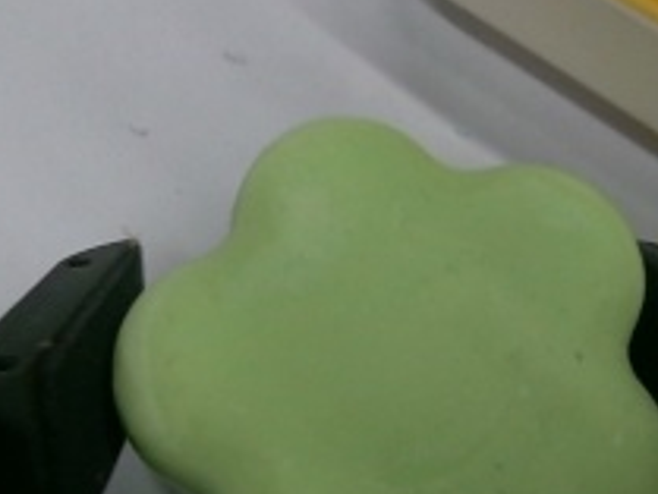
front-most of the point at (313, 445), the point at (376, 61): The point at (313, 445).
range to the point at (288, 127): 12.3cm.
the point at (140, 48) depth (from camera): 12.9cm.
dist the point at (536, 99) to the point at (313, 445): 8.6cm.
lens-to-point at (366, 4) distance: 13.3cm.
the point at (140, 48) distance from the point at (70, 29): 1.5cm.
